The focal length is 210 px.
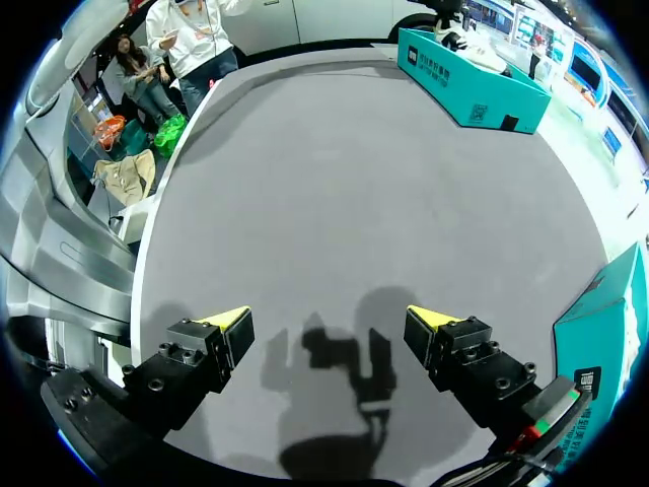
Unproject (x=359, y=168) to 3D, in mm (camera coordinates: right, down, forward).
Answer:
(44, -94, 301)

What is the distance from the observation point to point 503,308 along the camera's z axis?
0.612 feet

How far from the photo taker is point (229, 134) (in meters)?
0.39

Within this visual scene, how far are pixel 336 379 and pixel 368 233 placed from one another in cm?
16.9

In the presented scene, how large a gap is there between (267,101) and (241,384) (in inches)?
21.74

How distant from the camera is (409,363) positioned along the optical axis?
0.592ft

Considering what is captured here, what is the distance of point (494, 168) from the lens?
11.17 inches

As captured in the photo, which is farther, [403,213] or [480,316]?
[403,213]

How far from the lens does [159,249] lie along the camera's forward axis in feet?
0.91

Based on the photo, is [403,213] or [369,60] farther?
[369,60]

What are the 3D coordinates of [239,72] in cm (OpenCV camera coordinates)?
(-35.7, -64.3, 62.7)

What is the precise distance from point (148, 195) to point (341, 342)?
1581 millimetres

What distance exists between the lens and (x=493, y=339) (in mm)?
173

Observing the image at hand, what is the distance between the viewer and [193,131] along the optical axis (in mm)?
435

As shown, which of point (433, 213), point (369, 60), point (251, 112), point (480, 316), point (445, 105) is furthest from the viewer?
point (369, 60)

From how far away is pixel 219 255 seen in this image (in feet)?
0.85

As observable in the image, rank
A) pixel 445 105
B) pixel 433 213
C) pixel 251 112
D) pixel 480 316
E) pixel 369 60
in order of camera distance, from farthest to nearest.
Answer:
pixel 369 60, pixel 251 112, pixel 445 105, pixel 433 213, pixel 480 316

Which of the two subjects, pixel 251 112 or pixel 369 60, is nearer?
pixel 251 112

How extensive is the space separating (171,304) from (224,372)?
245 millimetres

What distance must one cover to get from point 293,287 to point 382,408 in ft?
0.55

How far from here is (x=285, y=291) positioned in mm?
230

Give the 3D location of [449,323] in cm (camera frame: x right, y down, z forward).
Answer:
(5.4, 4.0, 7.9)
